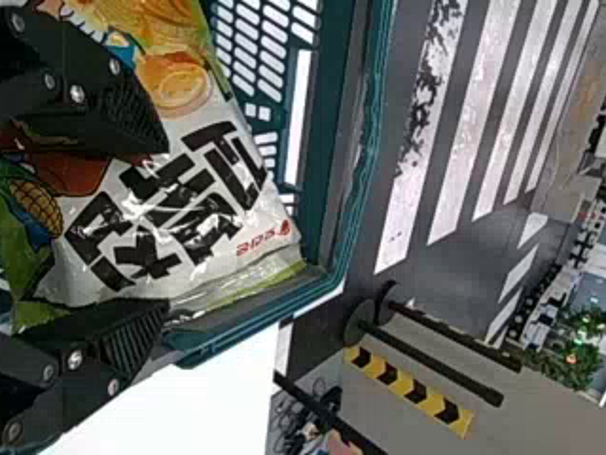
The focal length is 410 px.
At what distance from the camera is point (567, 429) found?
2196 mm

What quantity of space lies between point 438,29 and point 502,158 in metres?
2.12

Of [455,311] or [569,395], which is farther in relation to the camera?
[455,311]

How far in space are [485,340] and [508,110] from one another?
15.026ft

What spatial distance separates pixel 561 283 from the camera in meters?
10.38

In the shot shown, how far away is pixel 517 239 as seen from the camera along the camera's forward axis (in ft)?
19.30

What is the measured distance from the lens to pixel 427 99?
2.26m

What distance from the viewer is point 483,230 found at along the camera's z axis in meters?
4.22

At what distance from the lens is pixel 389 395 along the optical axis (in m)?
2.48

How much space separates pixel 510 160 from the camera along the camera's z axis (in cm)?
401.4

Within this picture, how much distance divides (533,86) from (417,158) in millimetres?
2148

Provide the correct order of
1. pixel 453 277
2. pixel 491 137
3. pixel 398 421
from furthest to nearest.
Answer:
1. pixel 453 277
2. pixel 491 137
3. pixel 398 421

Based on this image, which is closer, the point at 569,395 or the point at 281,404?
the point at 281,404

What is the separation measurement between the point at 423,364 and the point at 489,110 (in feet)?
6.51

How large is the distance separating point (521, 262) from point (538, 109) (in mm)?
3418

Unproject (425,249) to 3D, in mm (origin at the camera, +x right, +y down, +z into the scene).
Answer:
(916, 164, 3080)

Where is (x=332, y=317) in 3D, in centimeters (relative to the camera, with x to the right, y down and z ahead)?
(16.4, 50.4, 230.2)

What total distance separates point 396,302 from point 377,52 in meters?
2.72

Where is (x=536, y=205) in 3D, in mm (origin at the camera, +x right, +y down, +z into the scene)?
(3294, -308, 5737)

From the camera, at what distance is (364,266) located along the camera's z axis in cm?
239.9

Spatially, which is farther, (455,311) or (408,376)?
(455,311)

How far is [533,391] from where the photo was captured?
2.43 m

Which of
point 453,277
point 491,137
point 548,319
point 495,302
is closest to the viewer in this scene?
point 491,137
